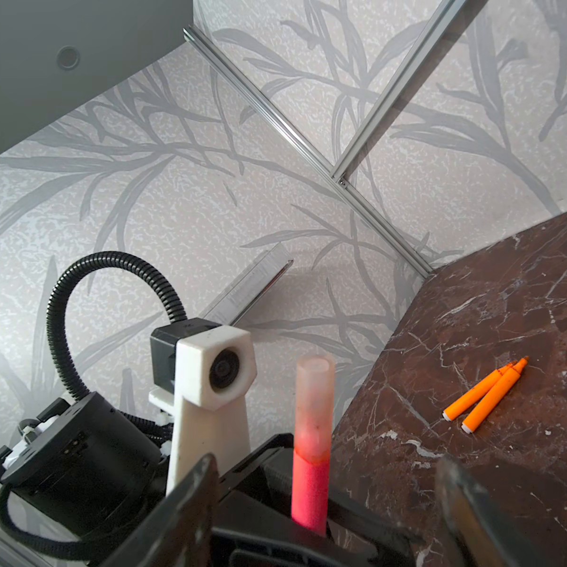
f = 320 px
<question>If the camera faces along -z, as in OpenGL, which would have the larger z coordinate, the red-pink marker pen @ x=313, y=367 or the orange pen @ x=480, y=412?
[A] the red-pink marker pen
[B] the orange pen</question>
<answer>A</answer>
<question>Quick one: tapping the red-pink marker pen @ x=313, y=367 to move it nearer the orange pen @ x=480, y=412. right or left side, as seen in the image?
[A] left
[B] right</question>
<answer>A</answer>
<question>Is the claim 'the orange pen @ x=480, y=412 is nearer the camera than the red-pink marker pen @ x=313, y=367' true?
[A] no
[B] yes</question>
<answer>A</answer>
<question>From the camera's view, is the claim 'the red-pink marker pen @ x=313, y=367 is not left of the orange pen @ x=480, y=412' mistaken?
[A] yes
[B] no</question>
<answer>A</answer>
